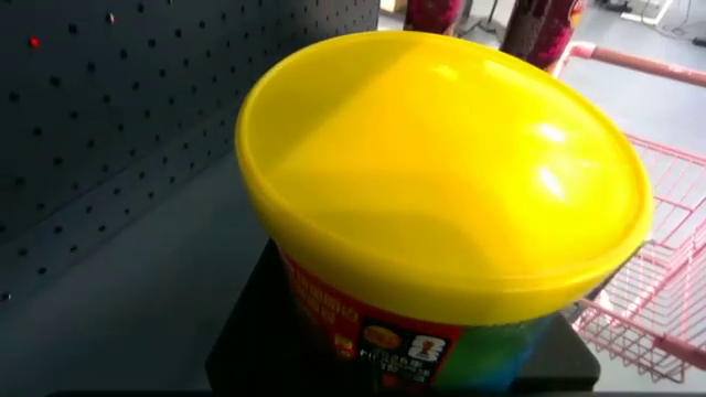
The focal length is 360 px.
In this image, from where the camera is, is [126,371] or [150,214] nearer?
[126,371]

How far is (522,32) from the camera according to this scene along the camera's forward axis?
34.7cm

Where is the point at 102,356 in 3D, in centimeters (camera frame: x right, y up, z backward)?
(-16.8, -10.1, -24.4)

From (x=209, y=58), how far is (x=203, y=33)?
0.023m

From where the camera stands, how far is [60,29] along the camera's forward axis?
0.229 m

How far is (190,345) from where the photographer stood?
252 mm

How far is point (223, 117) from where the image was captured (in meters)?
0.372

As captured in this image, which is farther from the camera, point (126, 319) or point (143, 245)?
point (143, 245)

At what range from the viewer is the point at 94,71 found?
254mm

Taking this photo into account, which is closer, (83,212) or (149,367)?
(149,367)

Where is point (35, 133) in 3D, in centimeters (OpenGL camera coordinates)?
(-21.0, 4.9, -24.0)

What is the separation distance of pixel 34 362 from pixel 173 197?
159mm

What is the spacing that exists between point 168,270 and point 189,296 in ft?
0.104

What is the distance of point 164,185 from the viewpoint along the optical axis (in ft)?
1.105

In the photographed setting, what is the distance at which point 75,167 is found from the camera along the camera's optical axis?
0.266m

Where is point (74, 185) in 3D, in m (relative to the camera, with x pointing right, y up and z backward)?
(-0.211, 0.016, -0.274)

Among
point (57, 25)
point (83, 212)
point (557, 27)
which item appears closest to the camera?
point (57, 25)

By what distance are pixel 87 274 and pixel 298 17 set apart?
0.344 metres

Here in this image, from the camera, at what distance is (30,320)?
258mm

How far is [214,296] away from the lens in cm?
27.8

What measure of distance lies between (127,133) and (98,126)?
2.2cm

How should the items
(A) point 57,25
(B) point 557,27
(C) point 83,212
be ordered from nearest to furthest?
(A) point 57,25 → (C) point 83,212 → (B) point 557,27

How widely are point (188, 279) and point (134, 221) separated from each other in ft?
0.284
